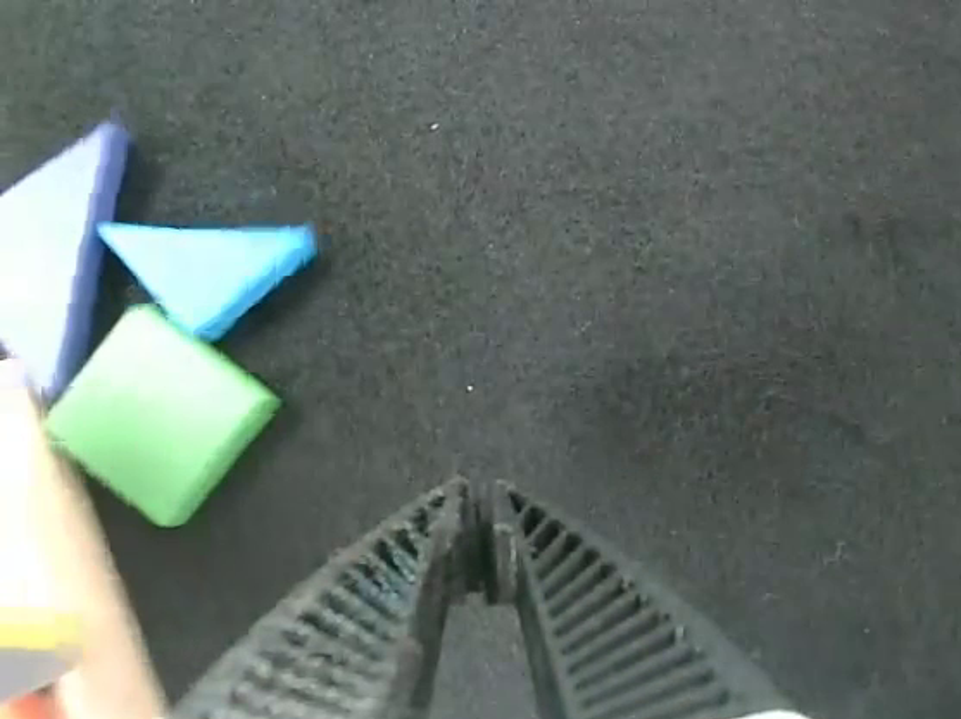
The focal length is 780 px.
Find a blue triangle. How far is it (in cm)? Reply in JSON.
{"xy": [216, 268], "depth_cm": 17.9}
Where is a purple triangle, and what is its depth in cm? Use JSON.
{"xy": [61, 259], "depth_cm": 18.2}
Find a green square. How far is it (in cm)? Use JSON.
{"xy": [164, 414], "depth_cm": 17.4}
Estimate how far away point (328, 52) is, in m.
0.189
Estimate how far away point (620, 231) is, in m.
0.181
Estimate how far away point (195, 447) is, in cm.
17.3
